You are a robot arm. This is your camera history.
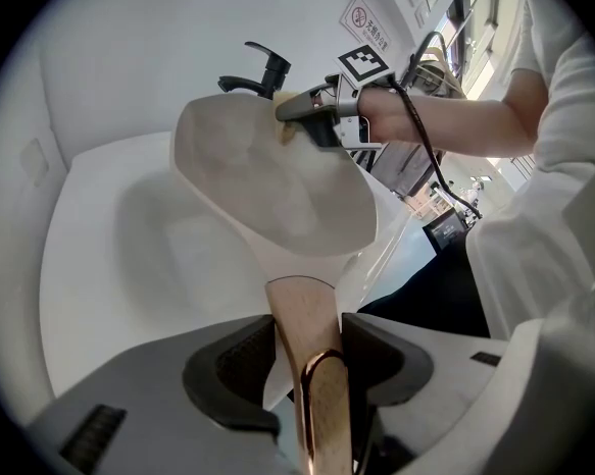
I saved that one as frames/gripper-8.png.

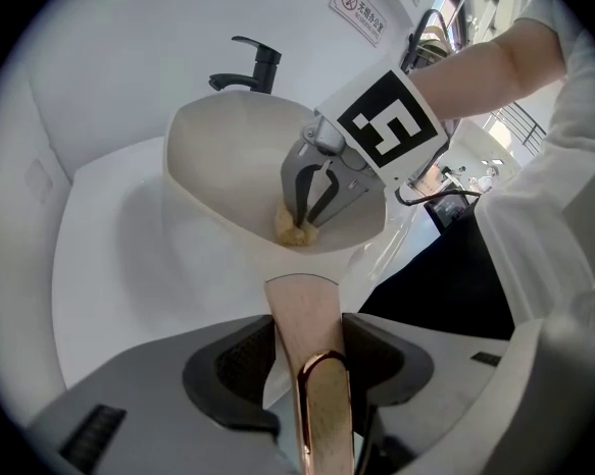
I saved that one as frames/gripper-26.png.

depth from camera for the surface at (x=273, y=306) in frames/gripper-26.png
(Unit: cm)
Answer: I'd estimate 8.8cm.
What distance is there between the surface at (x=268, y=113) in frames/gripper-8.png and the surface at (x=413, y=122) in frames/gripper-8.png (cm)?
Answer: I'd say 24.1cm.
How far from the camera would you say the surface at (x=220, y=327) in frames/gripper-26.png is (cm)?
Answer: That's 6.4cm.
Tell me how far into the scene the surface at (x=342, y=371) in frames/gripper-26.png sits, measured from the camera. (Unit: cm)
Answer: 7.2cm.
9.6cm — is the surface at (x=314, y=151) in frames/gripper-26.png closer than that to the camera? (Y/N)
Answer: N
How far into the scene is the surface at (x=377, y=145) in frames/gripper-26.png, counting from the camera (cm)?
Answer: Somewhere near 9.3cm.
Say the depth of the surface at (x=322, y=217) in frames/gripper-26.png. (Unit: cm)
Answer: Approximately 19.5cm.
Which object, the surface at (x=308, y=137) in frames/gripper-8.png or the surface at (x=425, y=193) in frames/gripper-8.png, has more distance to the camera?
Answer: The surface at (x=425, y=193) in frames/gripper-8.png, I'd say.
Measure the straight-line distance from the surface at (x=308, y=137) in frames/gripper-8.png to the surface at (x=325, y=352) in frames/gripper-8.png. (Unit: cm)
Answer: approx 32.2cm
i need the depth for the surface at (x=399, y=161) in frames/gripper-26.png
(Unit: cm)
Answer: It's about 9.3cm away.
